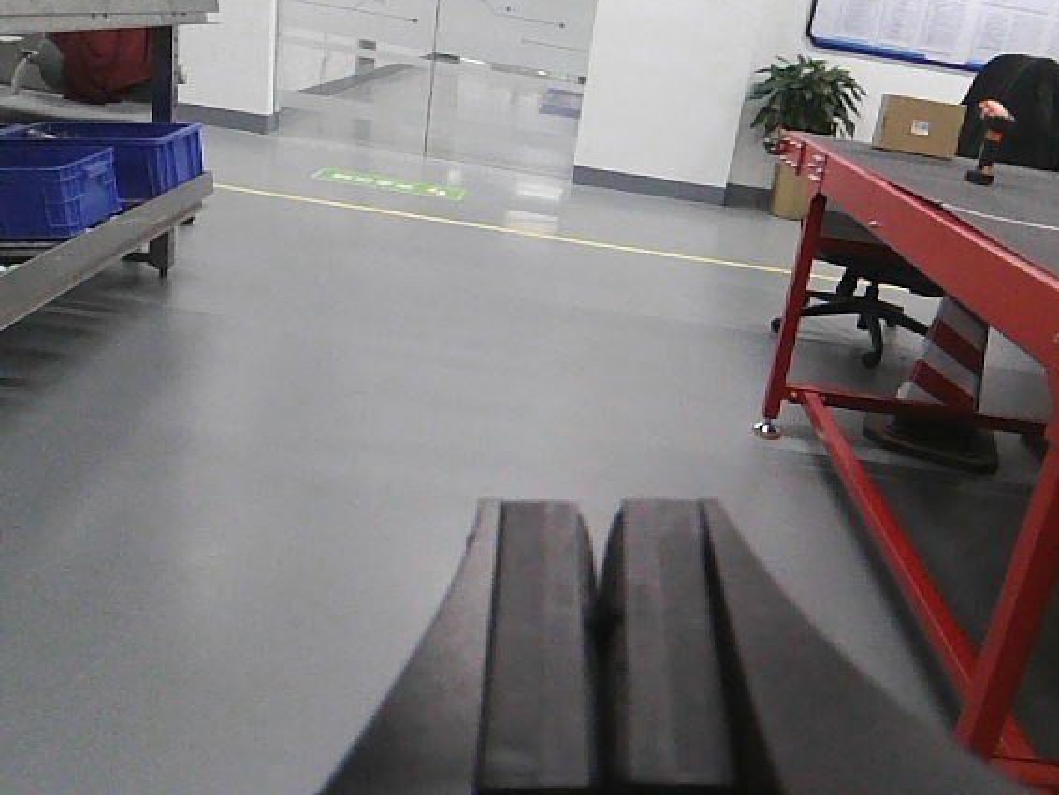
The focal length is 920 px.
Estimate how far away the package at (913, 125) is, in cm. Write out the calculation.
Physical size ≈ 23.5 cm
Endpoints: (878, 119), (959, 133)
Size in the image = √((959 − 878)² + (133 − 119)²) = 82 px
Depth = focal length × physical size ÷ size in the image = 920 × 23.5 ÷ 82 = 263.7 cm
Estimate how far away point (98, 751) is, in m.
1.207
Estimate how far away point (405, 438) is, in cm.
214.5
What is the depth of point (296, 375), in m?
2.397
